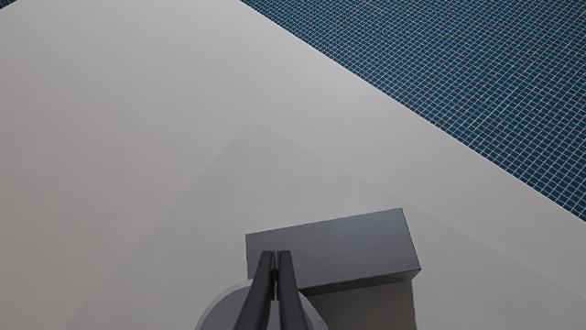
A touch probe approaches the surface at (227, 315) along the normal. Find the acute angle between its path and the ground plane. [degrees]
about 90 deg

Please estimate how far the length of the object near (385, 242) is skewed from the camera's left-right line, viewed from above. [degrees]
about 7 deg

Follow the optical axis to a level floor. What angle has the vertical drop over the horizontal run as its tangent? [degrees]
about 59 deg

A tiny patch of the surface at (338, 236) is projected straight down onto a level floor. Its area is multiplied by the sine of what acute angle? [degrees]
about 90 deg

